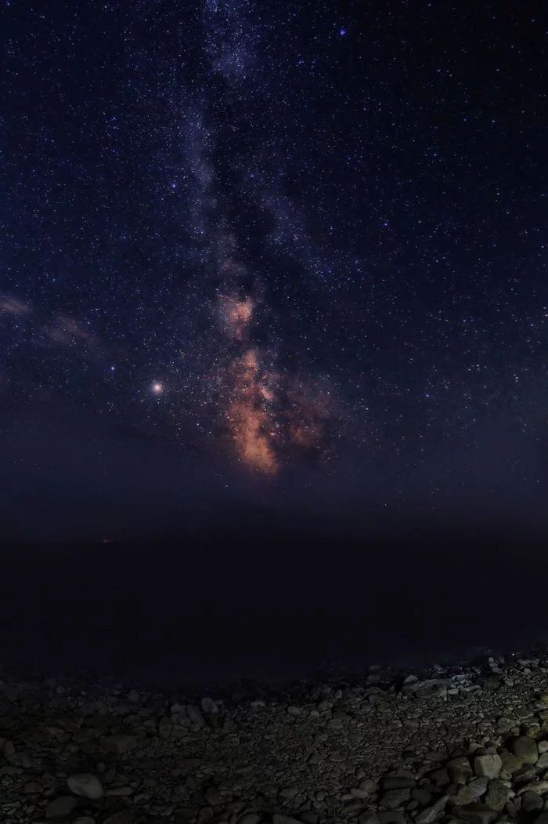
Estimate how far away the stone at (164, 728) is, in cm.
752.1
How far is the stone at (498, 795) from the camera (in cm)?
519.9
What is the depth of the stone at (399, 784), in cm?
572.1
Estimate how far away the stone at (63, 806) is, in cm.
520.3
